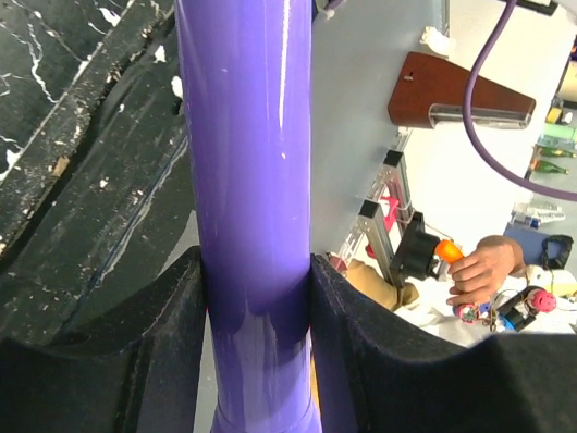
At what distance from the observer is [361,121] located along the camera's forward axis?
62.5 centimetres

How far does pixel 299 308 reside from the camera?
0.434 feet

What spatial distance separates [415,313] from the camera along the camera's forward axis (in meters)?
1.104

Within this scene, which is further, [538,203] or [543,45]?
[538,203]

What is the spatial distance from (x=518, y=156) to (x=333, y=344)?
7.895 ft

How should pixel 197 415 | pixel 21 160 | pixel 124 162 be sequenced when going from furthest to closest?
1. pixel 197 415
2. pixel 124 162
3. pixel 21 160

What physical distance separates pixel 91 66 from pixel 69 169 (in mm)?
64

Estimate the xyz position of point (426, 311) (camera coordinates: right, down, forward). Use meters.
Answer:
(0.349, 0.242, 1.109)

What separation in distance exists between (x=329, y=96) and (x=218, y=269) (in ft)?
1.405

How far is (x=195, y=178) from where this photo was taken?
0.384 feet

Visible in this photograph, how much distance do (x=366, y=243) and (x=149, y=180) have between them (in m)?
0.575

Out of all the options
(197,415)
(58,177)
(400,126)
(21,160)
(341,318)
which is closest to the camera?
(341,318)

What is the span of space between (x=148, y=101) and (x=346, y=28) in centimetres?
30.1

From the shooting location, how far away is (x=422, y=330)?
0.260 ft

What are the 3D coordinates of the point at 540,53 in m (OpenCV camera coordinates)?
(1.233, -0.798, 2.125)

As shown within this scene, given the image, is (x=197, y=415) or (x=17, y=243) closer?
(x=17, y=243)

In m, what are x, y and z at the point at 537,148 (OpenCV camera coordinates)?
(1.428, -0.392, 2.510)

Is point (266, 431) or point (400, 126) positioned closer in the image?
point (266, 431)

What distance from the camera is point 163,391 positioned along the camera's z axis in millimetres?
80

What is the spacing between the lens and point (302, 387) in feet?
0.490

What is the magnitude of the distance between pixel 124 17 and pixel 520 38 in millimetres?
2365

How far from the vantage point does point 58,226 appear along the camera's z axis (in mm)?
263

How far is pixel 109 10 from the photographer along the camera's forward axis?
0.793 feet
